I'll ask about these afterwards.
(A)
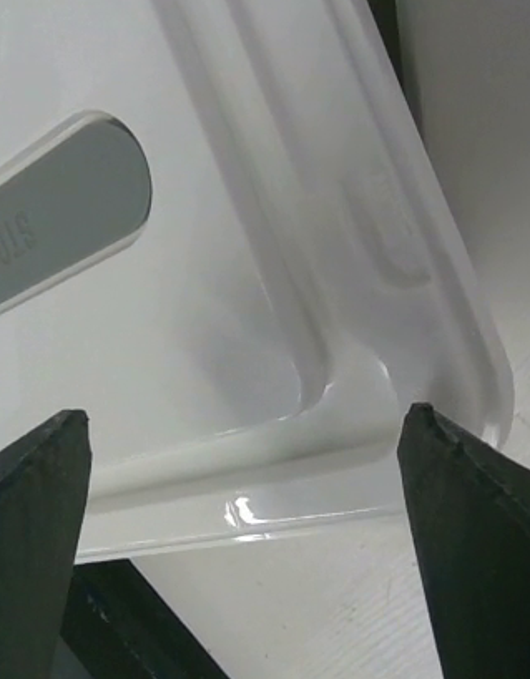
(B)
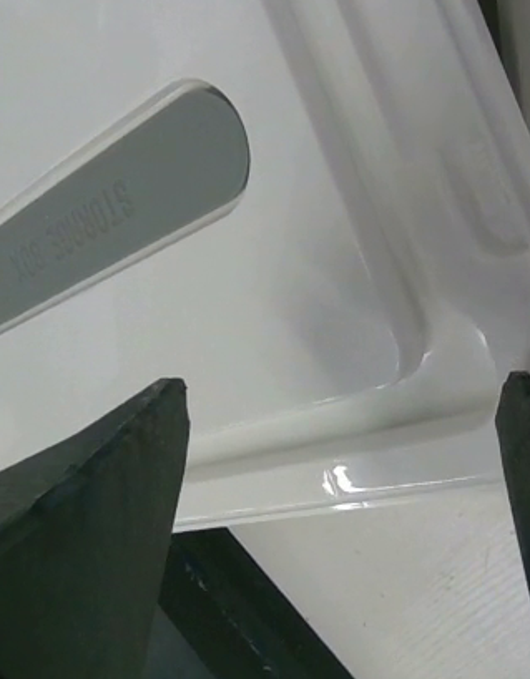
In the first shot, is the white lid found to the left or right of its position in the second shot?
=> left
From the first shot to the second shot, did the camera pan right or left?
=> left
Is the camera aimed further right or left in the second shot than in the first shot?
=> left
